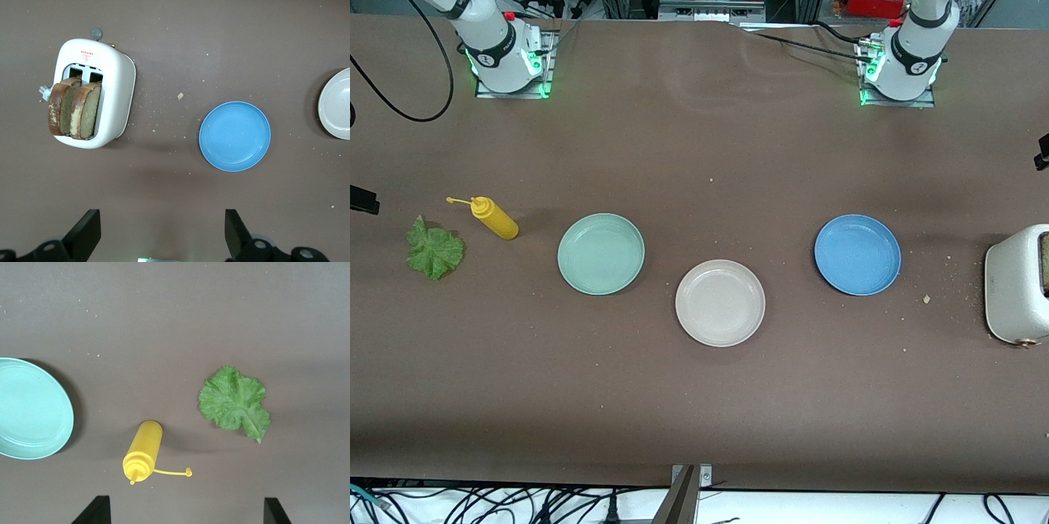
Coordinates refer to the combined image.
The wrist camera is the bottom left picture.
Is moving up or moving down in the wrist cam view what aims the gripper at the lettuce @ (x=235, y=401)?
Answer:
up
What's the sideways correction so the jaws line up with the lettuce @ (x=235, y=401)? Report lengths in inches. A rough figure will do.
Answer:
right: 3 inches
What's the forward offset of the lettuce @ (x=235, y=401) from the fingertips along the tool axis? Report lengths in inches. A rough figure will do.
Answer:
13 inches
